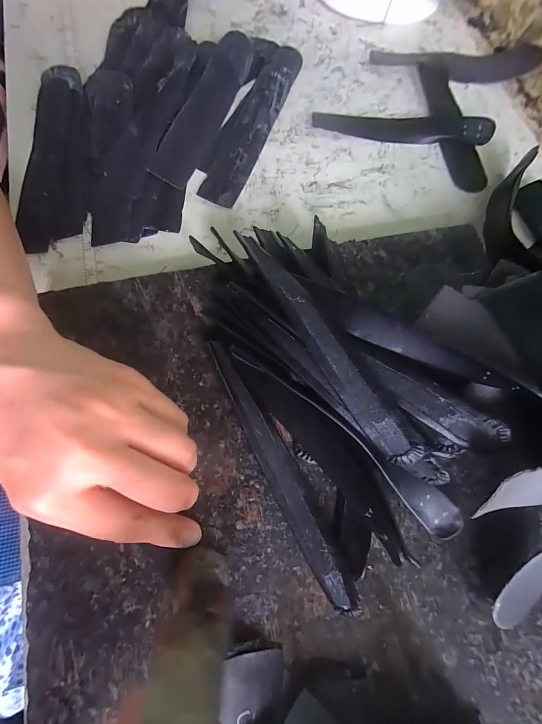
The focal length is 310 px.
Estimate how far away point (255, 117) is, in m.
0.312
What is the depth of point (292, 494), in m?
0.190
